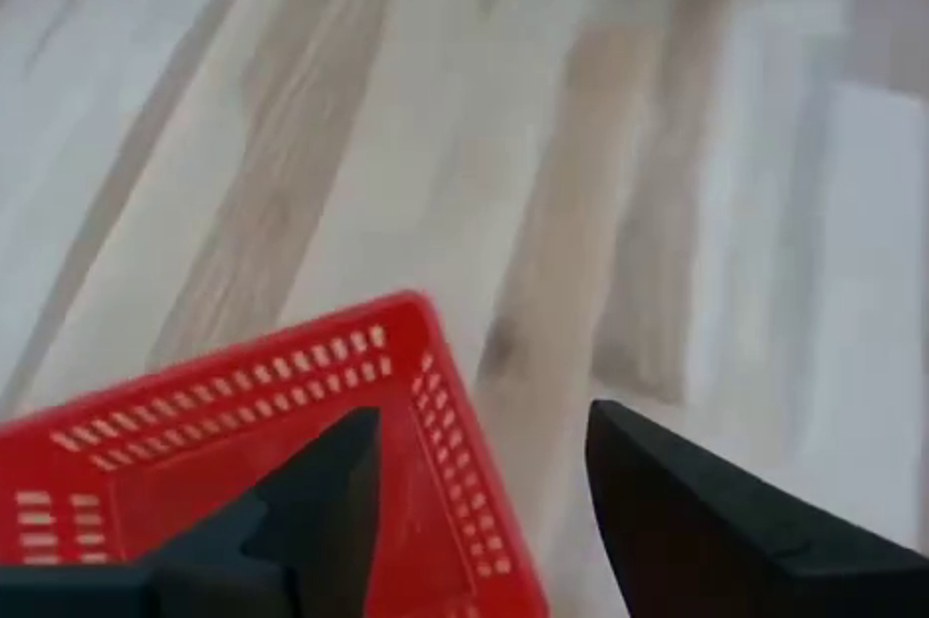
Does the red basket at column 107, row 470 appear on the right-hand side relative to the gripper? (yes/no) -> no
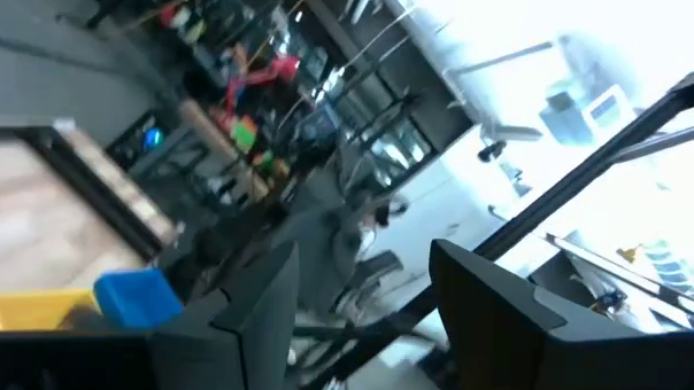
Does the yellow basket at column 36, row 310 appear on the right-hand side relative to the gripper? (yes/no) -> no
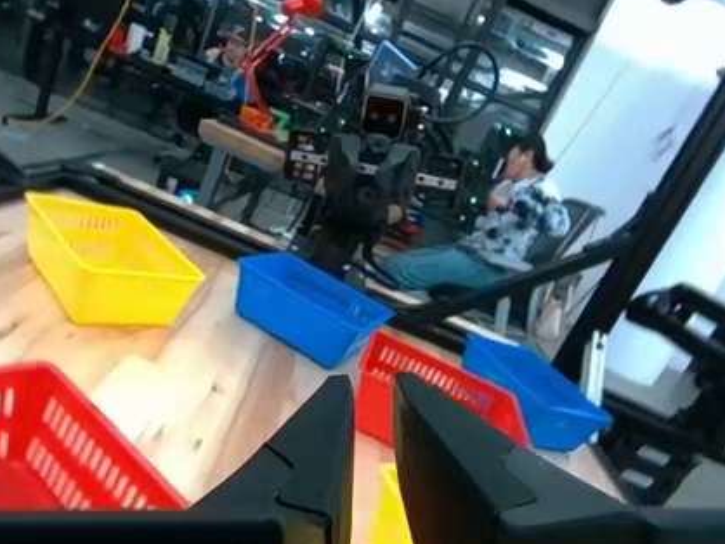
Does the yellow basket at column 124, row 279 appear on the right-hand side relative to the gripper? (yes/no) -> no
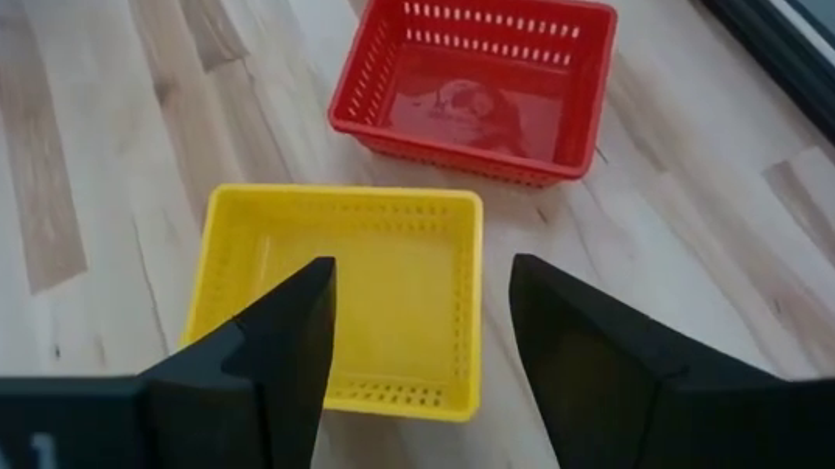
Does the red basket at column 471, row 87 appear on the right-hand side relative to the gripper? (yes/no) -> yes
